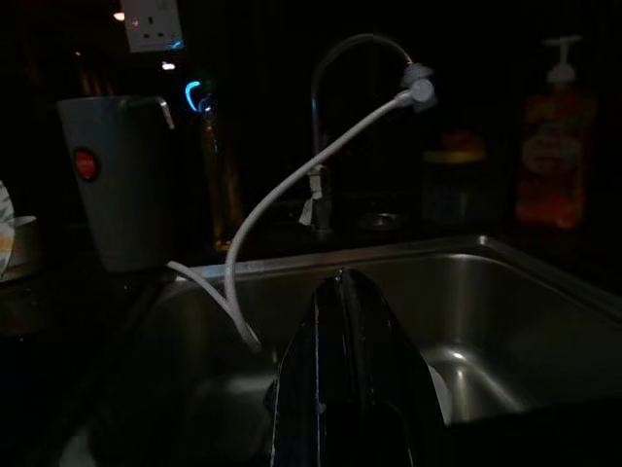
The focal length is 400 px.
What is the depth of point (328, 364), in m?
0.071
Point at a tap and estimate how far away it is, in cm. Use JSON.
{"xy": [321, 208], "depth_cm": 62.2}
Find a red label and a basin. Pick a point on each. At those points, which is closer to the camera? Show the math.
Red label: pixel (85, 160), depth ≈ 51.6 cm
Basin: pixel (496, 316), depth ≈ 57.2 cm
Depths: 51.6 < 57.2
Answer: red label
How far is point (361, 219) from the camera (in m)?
0.691
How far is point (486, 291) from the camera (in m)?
0.582
